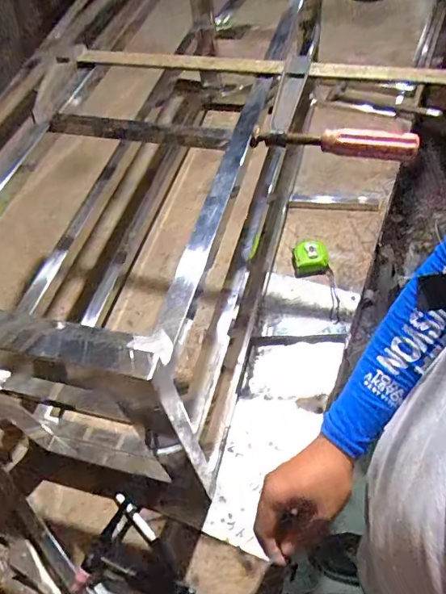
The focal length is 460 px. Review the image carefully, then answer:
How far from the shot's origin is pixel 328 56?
1.367 metres

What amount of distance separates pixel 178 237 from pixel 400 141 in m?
0.585

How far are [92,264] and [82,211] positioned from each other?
0.847 feet

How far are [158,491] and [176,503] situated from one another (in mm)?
30

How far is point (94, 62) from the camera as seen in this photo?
0.668 metres

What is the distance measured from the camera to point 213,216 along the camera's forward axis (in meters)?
0.481

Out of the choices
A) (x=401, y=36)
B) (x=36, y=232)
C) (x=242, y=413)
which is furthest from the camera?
(x=401, y=36)

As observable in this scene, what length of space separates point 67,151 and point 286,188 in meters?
0.503

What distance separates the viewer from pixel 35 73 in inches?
52.40

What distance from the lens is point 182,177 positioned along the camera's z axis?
1.064 meters

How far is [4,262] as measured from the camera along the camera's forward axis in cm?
98.5

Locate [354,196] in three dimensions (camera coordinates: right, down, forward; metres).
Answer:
(0.290, -0.222, 1.021)

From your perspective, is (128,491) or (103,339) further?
(128,491)

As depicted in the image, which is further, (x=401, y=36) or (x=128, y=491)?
(x=401, y=36)

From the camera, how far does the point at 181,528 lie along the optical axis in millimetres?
654

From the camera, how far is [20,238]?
1011 millimetres

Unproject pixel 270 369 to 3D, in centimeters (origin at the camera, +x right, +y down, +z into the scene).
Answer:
(8.1, 12.3, 78.7)

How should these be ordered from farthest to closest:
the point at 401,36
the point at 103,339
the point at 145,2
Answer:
the point at 401,36
the point at 145,2
the point at 103,339

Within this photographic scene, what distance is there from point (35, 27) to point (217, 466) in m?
1.407

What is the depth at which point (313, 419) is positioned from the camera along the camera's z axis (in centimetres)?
72.7

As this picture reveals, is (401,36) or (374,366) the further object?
(401,36)

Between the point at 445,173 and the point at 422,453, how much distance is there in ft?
6.339

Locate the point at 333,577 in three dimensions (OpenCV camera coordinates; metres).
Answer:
(0.294, 0.748, 1.231)
